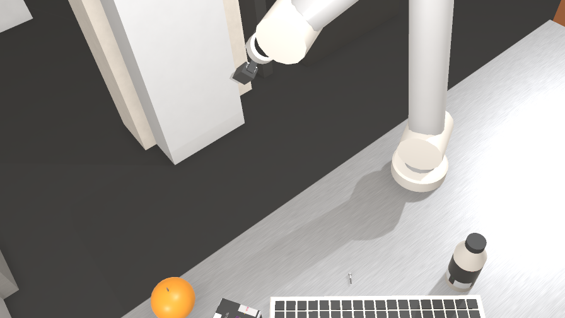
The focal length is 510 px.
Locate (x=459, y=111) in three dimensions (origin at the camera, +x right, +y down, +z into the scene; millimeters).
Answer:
(400, -106, 1145)

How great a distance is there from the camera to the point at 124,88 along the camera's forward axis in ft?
6.871

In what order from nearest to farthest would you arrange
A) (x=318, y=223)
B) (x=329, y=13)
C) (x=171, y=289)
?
(x=329, y=13)
(x=171, y=289)
(x=318, y=223)

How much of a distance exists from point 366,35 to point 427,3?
2163 mm

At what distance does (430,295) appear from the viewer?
86.4cm

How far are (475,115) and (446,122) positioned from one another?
22.8cm

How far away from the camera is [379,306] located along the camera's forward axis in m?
0.853

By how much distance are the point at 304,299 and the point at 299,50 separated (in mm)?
420

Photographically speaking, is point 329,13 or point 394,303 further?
point 394,303

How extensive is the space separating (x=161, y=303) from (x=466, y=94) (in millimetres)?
815

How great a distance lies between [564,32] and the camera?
1294 mm

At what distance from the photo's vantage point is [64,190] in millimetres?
2265

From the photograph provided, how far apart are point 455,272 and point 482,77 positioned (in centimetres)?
56.5

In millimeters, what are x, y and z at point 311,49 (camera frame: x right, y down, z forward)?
(148, -564, 2611)

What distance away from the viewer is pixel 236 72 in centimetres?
95.9

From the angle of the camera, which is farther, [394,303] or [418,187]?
[418,187]

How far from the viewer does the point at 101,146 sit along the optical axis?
2420 mm

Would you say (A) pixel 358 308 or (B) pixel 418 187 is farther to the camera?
(B) pixel 418 187

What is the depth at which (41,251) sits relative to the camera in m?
2.074

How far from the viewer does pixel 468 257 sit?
0.801 m

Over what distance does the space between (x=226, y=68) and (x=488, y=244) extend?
1472 mm

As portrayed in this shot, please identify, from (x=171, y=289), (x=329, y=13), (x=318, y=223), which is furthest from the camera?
(x=318, y=223)

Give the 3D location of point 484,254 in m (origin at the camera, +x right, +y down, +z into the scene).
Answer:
(0.321, 0.152, 0.805)
